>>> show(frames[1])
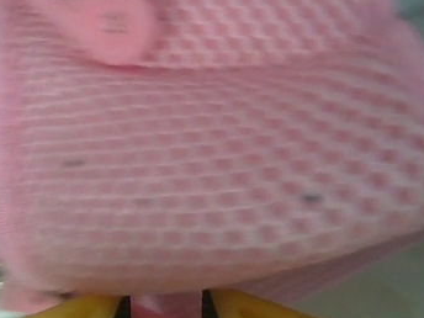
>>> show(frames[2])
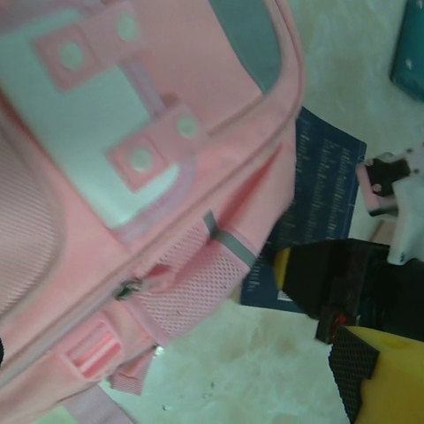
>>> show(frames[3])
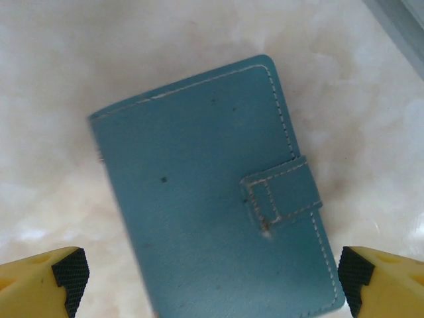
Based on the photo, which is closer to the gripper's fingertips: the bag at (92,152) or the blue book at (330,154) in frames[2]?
bag
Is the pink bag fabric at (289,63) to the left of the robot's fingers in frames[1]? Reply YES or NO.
NO
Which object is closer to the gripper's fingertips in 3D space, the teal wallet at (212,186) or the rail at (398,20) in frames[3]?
teal wallet
